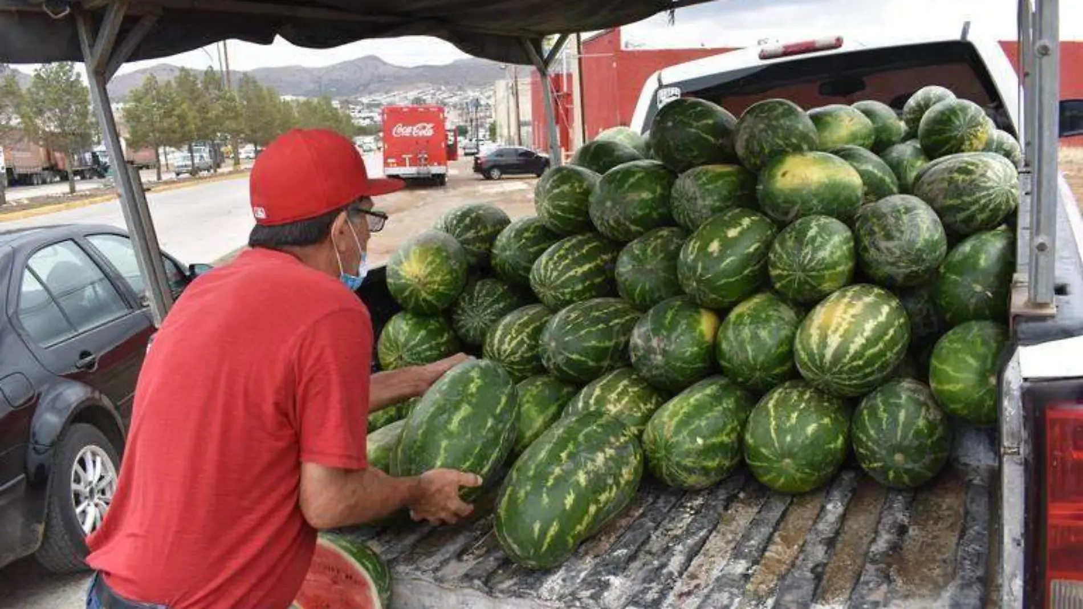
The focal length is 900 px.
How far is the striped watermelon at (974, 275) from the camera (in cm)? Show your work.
Opposite edges: (1002, 225), (1001, 320)
Actual size ≈ 30.9 cm
Size in pixels = sqrt((1002 - 1001)^2 + (320 - 225)^2) = 95 px
Distance from the camera = focal length * actual size / size in pixels = 900 * 30.9 / 95 = 292.7 cm
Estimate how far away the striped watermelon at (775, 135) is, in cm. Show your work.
Opposite edges: (734, 148), (810, 118)
Actual size ≈ 32.6 cm
Size in pixels = sqrt((810 - 734)^2 + (148 - 118)^2) = 82 px
Distance from the camera = focal length * actual size / size in pixels = 900 * 32.6 / 82 = 357.8 cm
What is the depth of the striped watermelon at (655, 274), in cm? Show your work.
Opposite edges: (650, 230), (649, 308)
Actual size ≈ 30.5 cm
Size in pixels = sqrt((650 - 649)^2 + (308 - 230)^2) = 78 px
Distance from the camera = focal length * actual size / size in pixels = 900 * 30.5 / 78 = 351.9 cm
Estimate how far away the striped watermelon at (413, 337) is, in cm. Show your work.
Opposite edges: (376, 355), (458, 341)
Actual size ≈ 36.9 cm
Size in pixels = sqrt((458 - 376)^2 + (355 - 341)^2) = 83 px
Distance from the camera = focal length * actual size / size in pixels = 900 * 36.9 / 83 = 400.1 cm
